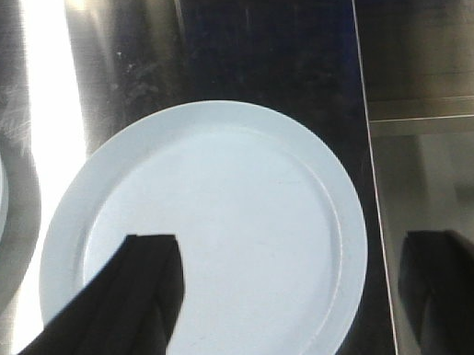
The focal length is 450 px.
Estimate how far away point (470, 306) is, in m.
0.086
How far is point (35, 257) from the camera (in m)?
0.282
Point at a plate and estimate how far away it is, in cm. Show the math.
Position in the image: (258, 200)
Endpoints: (45, 239), (365, 239)
Size in pixels = 365 − 45 = 320 px
Real size ≈ 18.5 cm
Depth = focal length × real size / size in pixels = 450 × 18.5 / 320 = 26.0 cm
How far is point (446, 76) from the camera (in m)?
0.844
